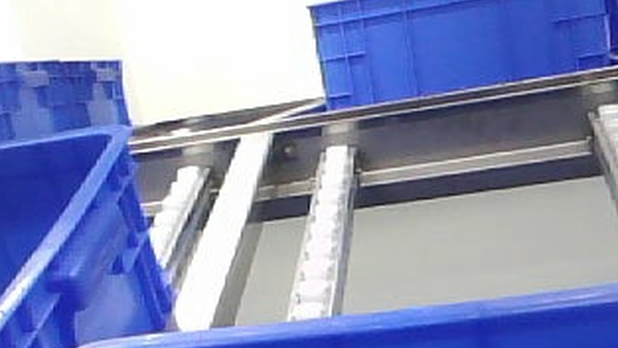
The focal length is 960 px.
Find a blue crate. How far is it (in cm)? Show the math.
Pixel: (530, 22)
Edge pixels: (320, 57), (605, 9)
Apparent size = sqrt((605 - 320)^2 + (57 - 9)^2) = 289 px
Actual size ≈ 38.8 cm
Depth = focal length * actual size / apparent size = 960 * 38.8 / 289 = 128.9 cm
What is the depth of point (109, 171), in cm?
68.5
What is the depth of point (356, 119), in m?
1.064
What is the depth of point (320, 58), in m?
1.352
